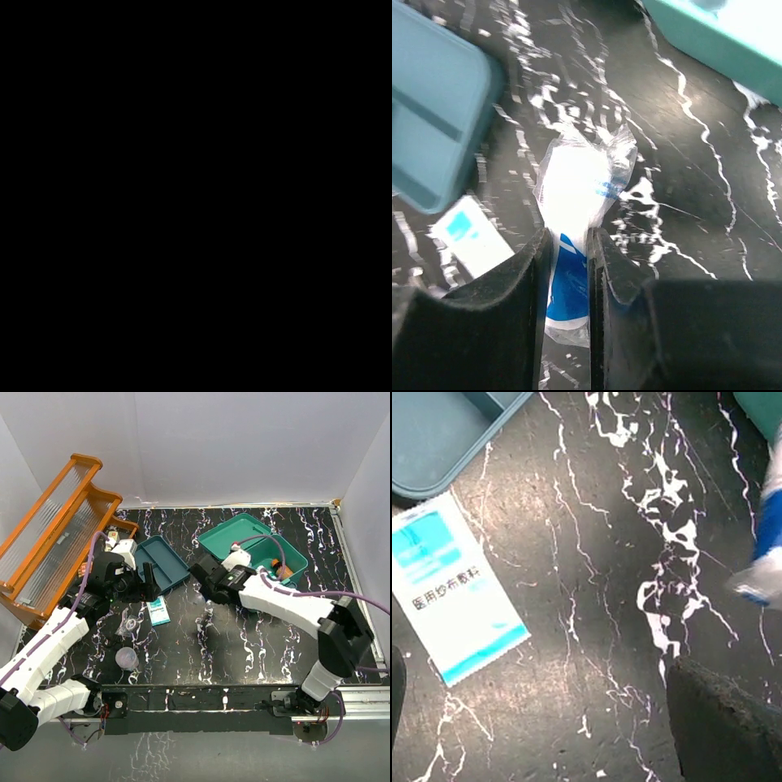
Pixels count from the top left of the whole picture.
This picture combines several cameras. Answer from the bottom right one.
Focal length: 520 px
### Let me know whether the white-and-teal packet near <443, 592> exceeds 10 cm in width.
no

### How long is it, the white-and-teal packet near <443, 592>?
10.3 cm

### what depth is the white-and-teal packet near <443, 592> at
30.4 cm

